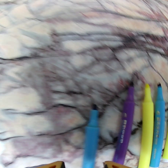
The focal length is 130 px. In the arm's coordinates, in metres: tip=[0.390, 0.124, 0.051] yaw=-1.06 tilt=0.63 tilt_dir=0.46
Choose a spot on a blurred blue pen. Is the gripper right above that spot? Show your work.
Blurred blue pen: pixel (91, 136)
Going straight down, the gripper lands at: (85, 145)
Error right in the image ≈ 0.006 m
Error up in the image ≈ 0.009 m
Image right, in the arm's axes = (cos(yaw), sin(yaw)) = (cos(-1.06), sin(-1.06)) = (0.489, -0.872)
Image up, in the arm's axes = (-sin(yaw), cos(yaw)) = (0.872, 0.489)
Move = error right × image right + error up × image up = 0.006 × (0.489, -0.872) + 0.009 × (0.872, 0.489) = (0.011, -0.001) m
Target = tip + move = (0.390, 0.124) + (0.011, -0.001) = (0.401, 0.123) m
Distance to move = √(0.011² + (-0.001)²) = 0.011 m
Lined up (within 0.02 m)? 0.011 < 0.02, so yes
